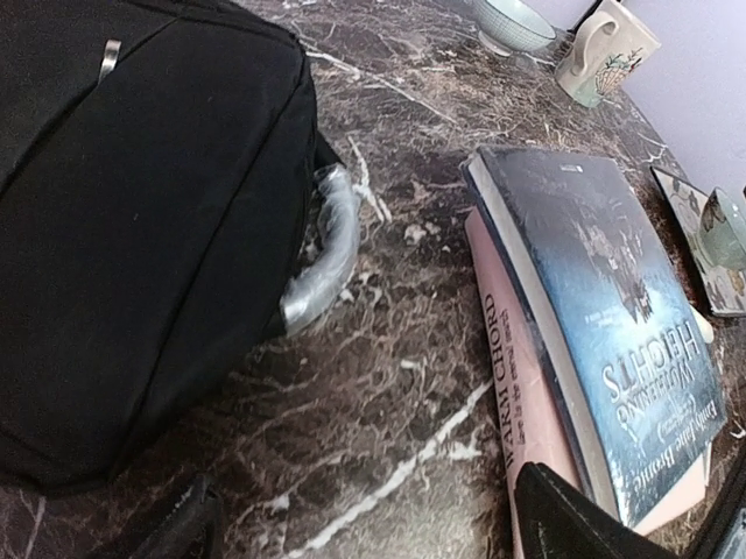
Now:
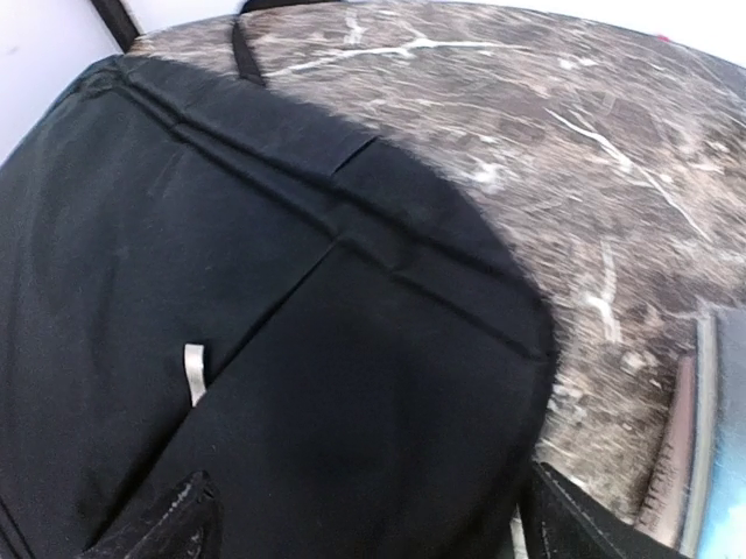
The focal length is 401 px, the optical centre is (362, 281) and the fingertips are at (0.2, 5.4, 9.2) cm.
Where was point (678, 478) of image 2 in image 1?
[512, 312]
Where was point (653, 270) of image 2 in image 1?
[404, 152]
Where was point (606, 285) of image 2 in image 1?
[362, 172]
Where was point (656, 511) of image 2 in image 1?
[508, 359]
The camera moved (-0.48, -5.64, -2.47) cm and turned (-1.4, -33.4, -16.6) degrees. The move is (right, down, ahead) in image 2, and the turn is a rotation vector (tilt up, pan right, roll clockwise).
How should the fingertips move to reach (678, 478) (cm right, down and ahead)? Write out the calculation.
Match in image 1: (512, 312)
Lens distortion: too large to triangulate
Depth by eye ≈ 15.1 cm
Right of the camera ≈ 17.2 cm
Down from the camera ≈ 10.7 cm
From the fingertips = (right, down, depth) - fingertips = (17.2, 10.7, 15.1) - (0.2, 5.4, 9.2) = (17.0, 5.3, 5.9) cm
Between the fingers? no
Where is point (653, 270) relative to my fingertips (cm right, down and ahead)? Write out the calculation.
Match in image 1: (404, 152)
Lens distortion: significant, but it mostly cancels in the depth
With the camera's turn undone = (404, 152) rotated by (1.4, 33.4, 16.6) degrees = (746, 162)
Disparity in y = 162 - 270 = -108 px
Pixels from centre = 162 - 281 = -119 px
Depth = (focal length * move down - pixels from centre * move ahead) / disparity = (401 * (-5.64) - (-119) * (-2.47)) / (-108) = (-2261.64 - 293.93) / (-108) = -2555.57 / (-108) = 23.7 cm
Right of the camera ≈ 21.0 cm
Down from the camera ≈ -0.7 cm
From the fingertips = (right, down, depth) - fingertips = (21.0, -0.7, 23.7) - (0.2, 5.4, 9.2) = (20.8, -6.1, 14.5) cm
Between the fingers? no
